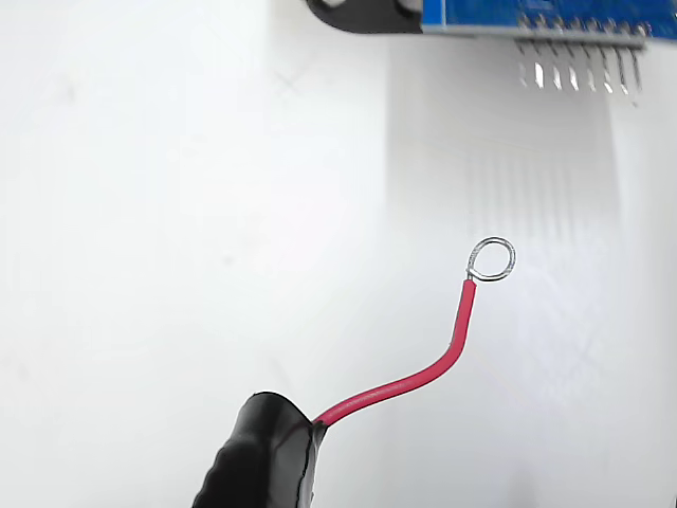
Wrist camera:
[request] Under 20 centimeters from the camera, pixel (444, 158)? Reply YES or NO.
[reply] NO.
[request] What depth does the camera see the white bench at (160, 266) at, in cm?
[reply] 26.5 centimeters.
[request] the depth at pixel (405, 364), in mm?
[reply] 244 millimeters.
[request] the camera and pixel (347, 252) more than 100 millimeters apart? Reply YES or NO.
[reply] YES.
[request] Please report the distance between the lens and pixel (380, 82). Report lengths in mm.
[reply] 280 millimeters.
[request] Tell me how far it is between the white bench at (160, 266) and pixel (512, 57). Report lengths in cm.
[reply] 16.0 centimeters.
